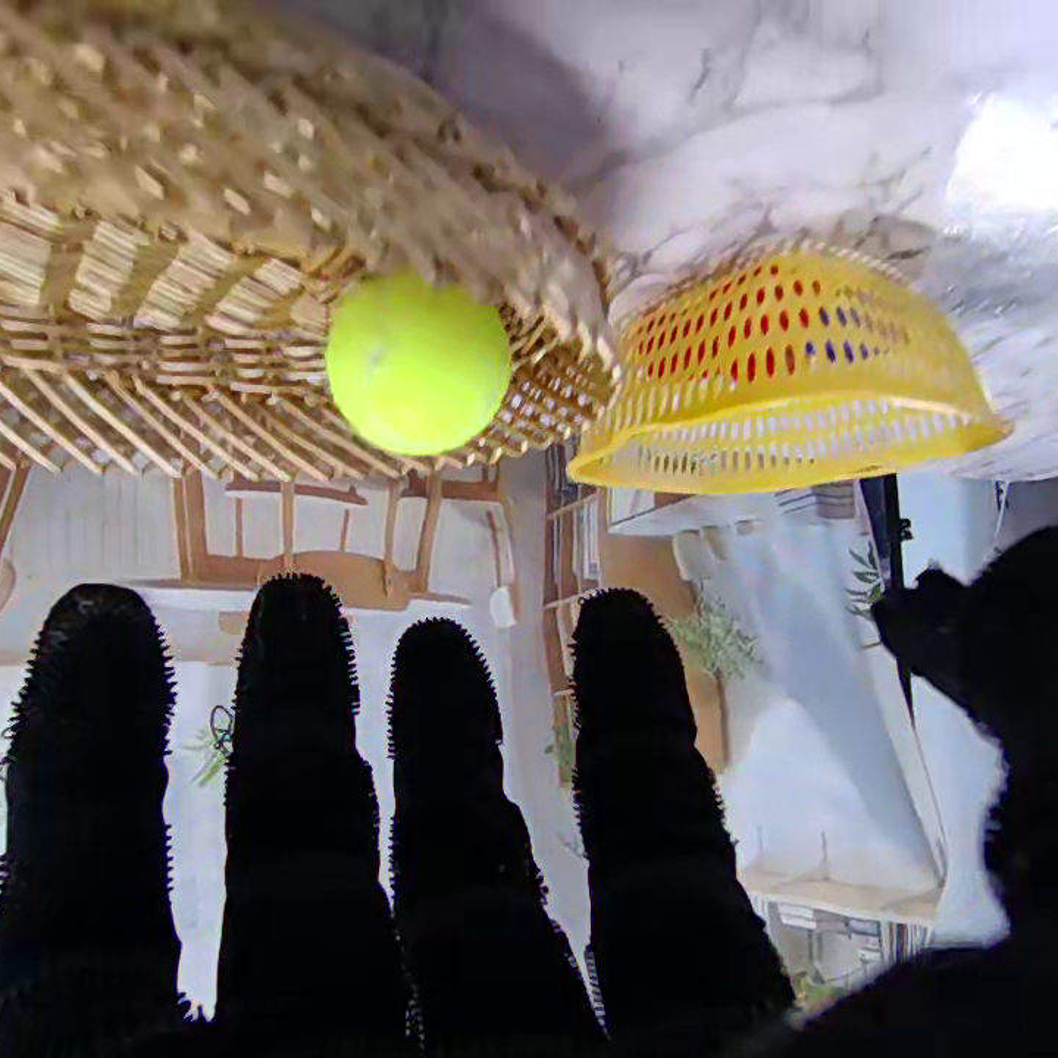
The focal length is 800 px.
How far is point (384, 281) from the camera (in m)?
0.260
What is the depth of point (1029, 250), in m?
0.325
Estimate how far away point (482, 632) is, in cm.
92.1
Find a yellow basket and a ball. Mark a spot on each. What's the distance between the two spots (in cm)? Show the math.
Yellow basket: at (801, 384), depth ≈ 28.0 cm
Ball: at (416, 340), depth ≈ 25.8 cm
Difference in the image plane ≈ 13.3 cm
Depth difference = 28.0 − 25.8 = 2.2 cm
Total distance = √(difference in the image plane² + depth difference²) = √(13.3² + 2.2²) = 13.5 cm
